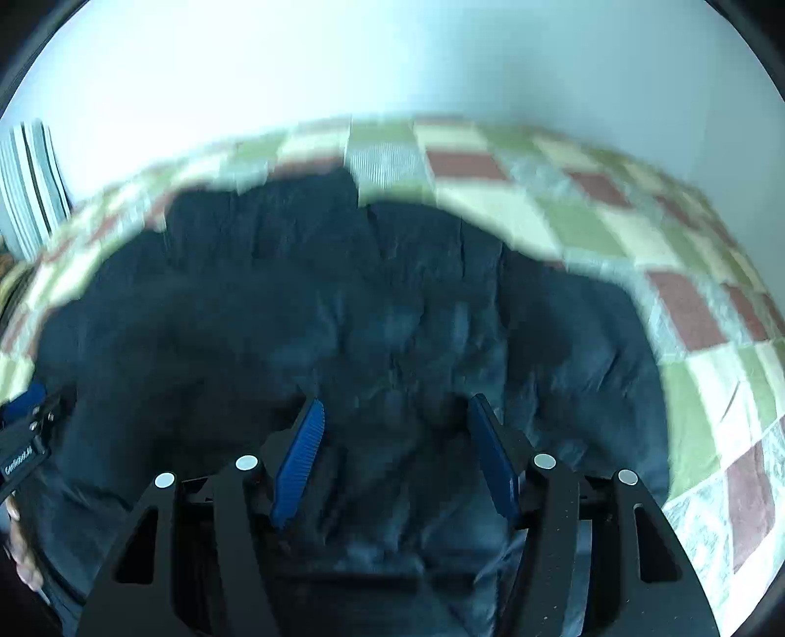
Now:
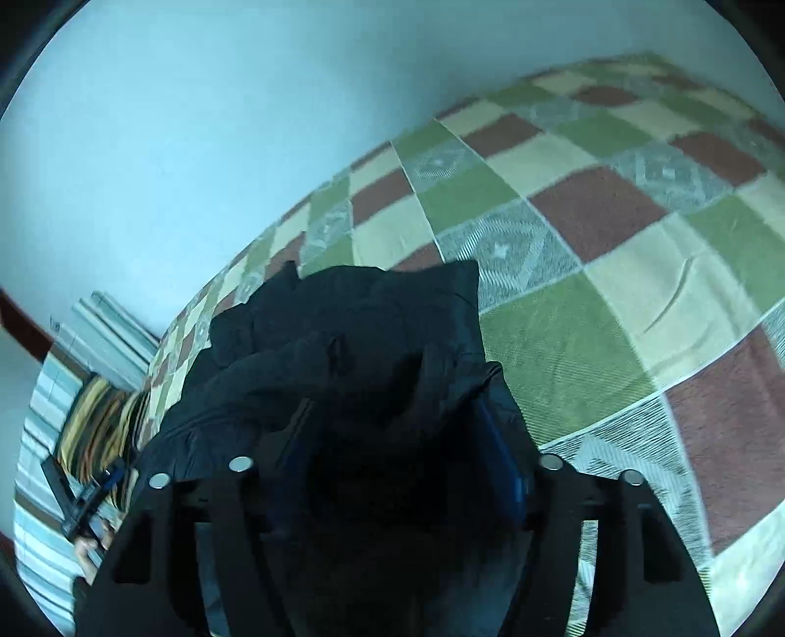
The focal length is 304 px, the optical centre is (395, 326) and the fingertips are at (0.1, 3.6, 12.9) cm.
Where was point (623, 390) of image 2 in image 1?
[708, 466]
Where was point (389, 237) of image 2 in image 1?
[497, 216]
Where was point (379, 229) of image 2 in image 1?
[481, 202]
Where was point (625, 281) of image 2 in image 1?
[709, 380]
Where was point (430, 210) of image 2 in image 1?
[554, 218]
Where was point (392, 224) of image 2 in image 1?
[499, 206]
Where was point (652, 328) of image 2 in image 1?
[721, 422]
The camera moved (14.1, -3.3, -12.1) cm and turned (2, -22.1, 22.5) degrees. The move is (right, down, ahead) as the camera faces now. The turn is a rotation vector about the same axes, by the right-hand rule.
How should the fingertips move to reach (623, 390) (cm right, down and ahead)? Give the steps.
Match in image 1: (708, 466)
Lens distortion: too large to triangulate
Depth: about 12.8 cm
Right of the camera: about 12.4 cm
Down from the camera: about 3.4 cm
Offset = (right, down, depth) - fingertips = (12.4, 3.4, 12.8) - (0.1, 3.6, 12.9) = (12.3, -0.2, -0.1) cm
Is that point where the fingertips would close? no
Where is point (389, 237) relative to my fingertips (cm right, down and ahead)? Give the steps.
Match in image 1: (497, 216)
Lens distortion: small
Without the rotation = (497, 216) rotated by (-2, 22.1, -22.5) degrees = (584, 145)
Parallax in x = 584 - 389 = 195 px
Pixels from centre = 584 - 395 = 189 px
Depth = (focal length * move right - pixels from centre * move ahead) / parallax = (304 * 14.1 - 189 * (-12.1)) / 195 = (4286.4 - (-2286.9)) / 195 = 6573.3 / 195 = 33.7 cm
Right of the camera: about -0.7 cm
Down from the camera: about -10.2 cm
Offset = (right, down, depth) - fingertips = (-0.7, -10.2, 33.7) - (0.1, 3.6, 12.9) = (-0.8, -13.8, 20.8) cm
Is that point where the fingertips would close? no
